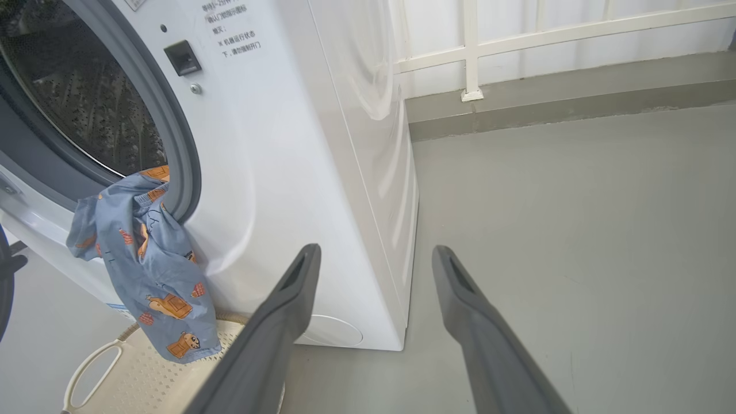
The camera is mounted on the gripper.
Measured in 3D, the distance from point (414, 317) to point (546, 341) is 0.195 m.
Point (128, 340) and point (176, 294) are 0.204 m apart.
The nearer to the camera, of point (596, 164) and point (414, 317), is point (414, 317).
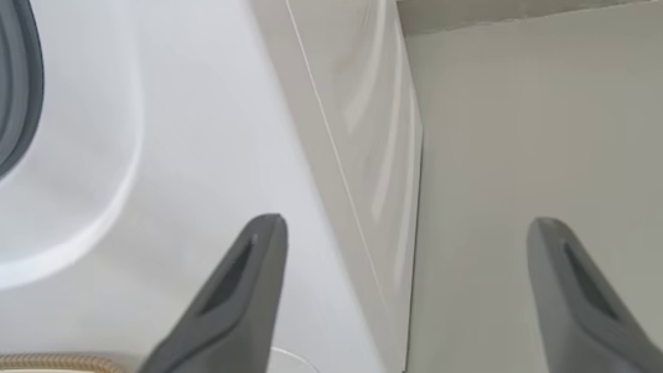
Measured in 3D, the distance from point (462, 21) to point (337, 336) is 0.691 m.
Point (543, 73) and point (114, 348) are 0.648 m apart.
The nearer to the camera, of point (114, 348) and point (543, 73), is point (114, 348).
